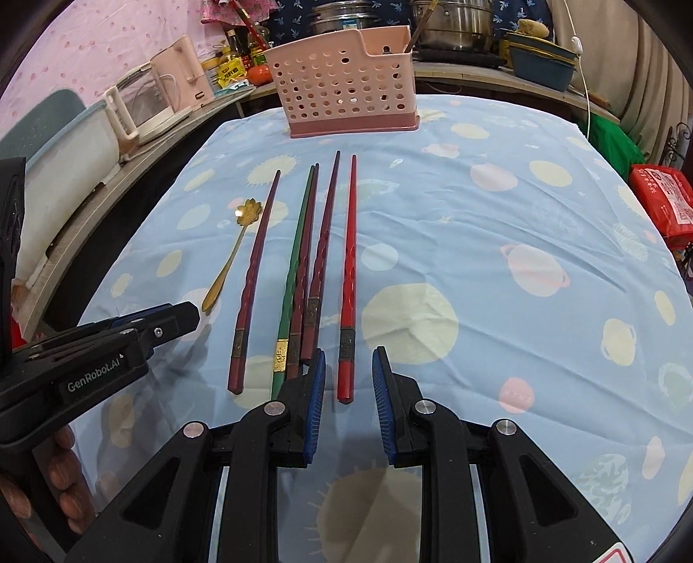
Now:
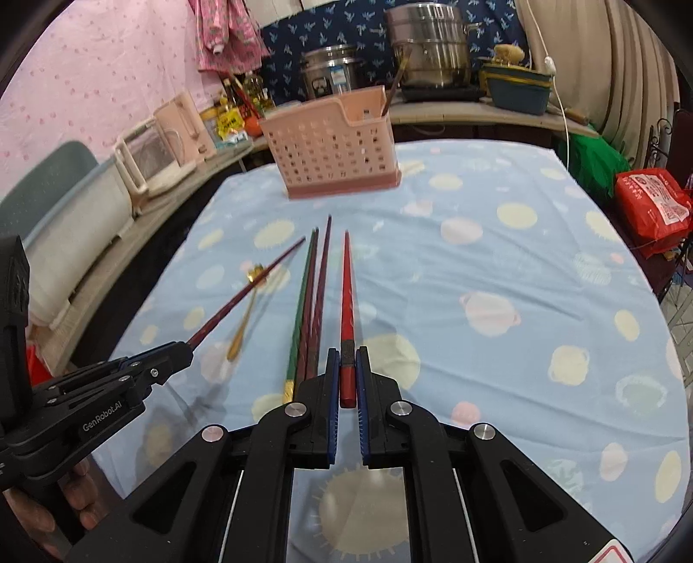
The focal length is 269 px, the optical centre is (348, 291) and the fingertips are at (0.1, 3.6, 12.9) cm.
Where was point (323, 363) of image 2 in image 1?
[327, 316]
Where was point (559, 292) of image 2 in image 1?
[603, 258]
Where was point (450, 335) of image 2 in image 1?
[493, 290]
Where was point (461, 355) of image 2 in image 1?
[508, 316]
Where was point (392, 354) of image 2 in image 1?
[421, 310]
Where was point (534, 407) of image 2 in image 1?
[588, 388]
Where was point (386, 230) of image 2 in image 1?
[406, 168]
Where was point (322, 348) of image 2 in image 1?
[326, 298]
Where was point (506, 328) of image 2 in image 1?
[555, 289]
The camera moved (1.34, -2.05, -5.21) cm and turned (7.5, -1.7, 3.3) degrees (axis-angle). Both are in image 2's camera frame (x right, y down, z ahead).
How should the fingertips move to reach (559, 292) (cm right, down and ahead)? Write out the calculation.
Same point in image 1: (603, 258)
Lens distortion: too large to triangulate
Depth by eye ≈ 18.7 cm
Right of the camera ≈ 19.0 cm
Down from the camera ≈ 0.1 cm
Offset = (right, down, depth) - fingertips = (19.0, 0.1, 18.7) - (0.1, 3.6, 12.9) = (18.9, -3.5, 5.8) cm
Would the fingertips close on that exact spot? no
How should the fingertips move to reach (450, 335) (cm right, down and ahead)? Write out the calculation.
Same point in image 1: (493, 290)
Lens distortion: too large to triangulate
Depth by eye ≈ 19.4 cm
Right of the camera ≈ 7.8 cm
Down from the camera ≈ 3.4 cm
Offset = (right, down, depth) - fingertips = (7.8, 3.4, 19.4) - (0.1, 3.6, 12.9) = (7.7, -0.2, 6.5) cm
Would the fingertips close on that exact spot? no
